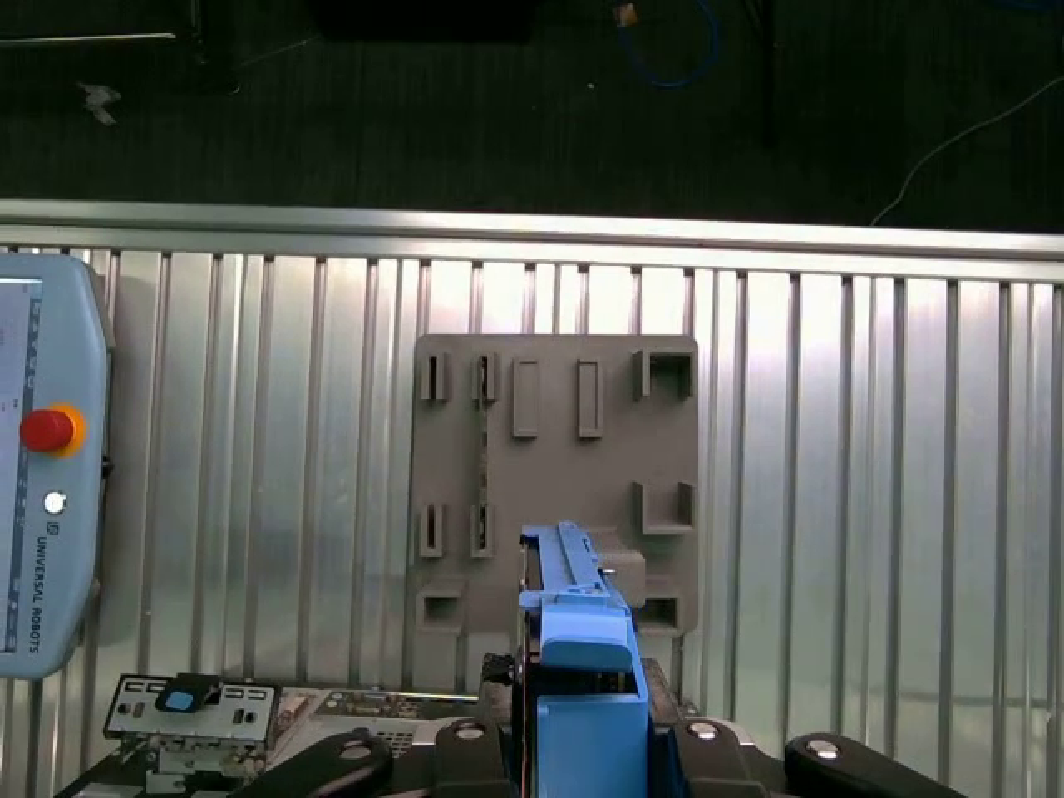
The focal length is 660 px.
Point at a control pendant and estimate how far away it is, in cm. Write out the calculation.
Position in the image: (50, 466)
Edge pixels: (54, 255), (54, 672)
Span in the image = 672 - 255 = 417 px
Actual span ≈ 28.8 cm
Depth = focal length * actual span / span in the image = 660 * 28.8 / 417 = 45.6 cm
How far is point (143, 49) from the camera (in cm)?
122.2
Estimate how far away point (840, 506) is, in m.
0.486
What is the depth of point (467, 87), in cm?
131.9
